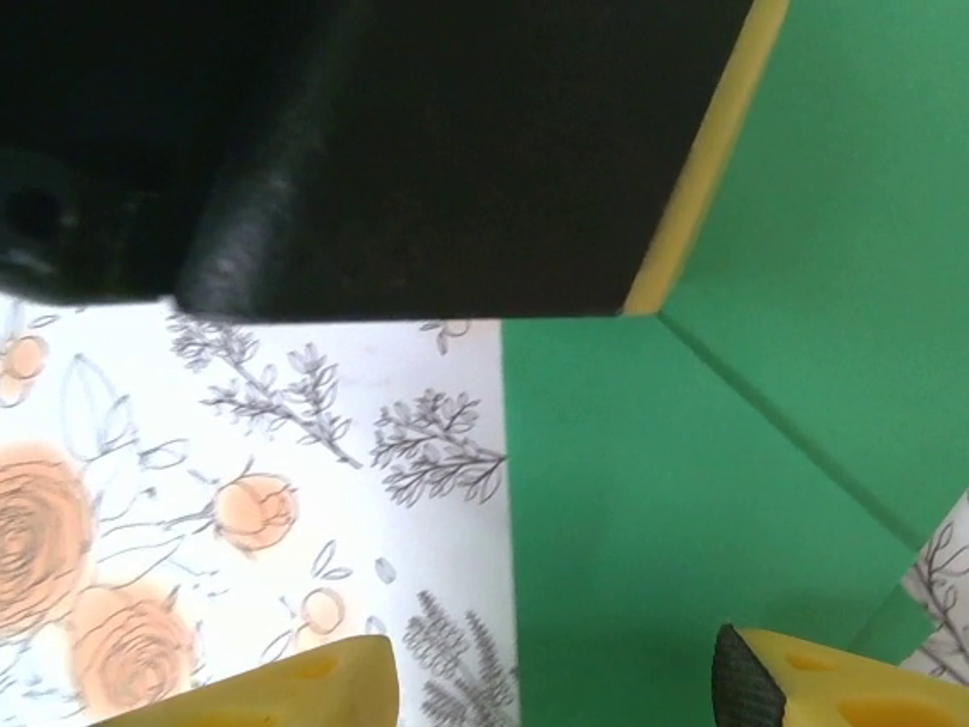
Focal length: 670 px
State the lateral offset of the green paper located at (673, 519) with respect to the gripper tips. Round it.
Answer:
right 0.02 metres
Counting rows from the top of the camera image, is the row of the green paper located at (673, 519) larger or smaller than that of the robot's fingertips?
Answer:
smaller
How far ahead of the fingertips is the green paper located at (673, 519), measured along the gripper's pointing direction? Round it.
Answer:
0.04 metres
